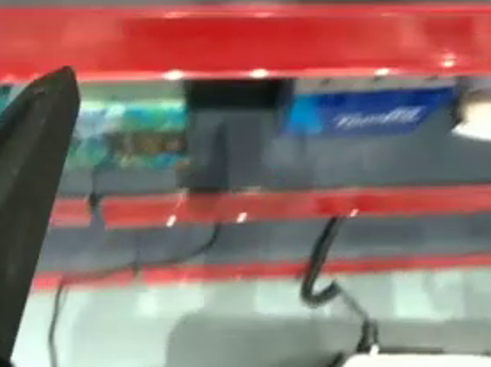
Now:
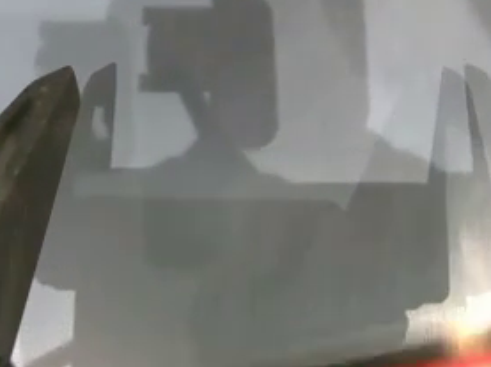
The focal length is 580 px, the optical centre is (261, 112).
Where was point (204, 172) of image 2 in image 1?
out of view
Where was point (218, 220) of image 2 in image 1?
out of view
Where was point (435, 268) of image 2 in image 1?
out of view
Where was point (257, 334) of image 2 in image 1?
out of view
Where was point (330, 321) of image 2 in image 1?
out of view
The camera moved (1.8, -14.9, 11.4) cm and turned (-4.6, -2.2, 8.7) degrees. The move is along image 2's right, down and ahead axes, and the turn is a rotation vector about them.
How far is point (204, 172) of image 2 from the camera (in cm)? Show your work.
Match in image 1: out of view, so can't triangulate
Depth: about 15.4 cm
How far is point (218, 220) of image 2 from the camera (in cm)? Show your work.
Match in image 1: out of view, so can't triangulate
Depth: about 15.0 cm
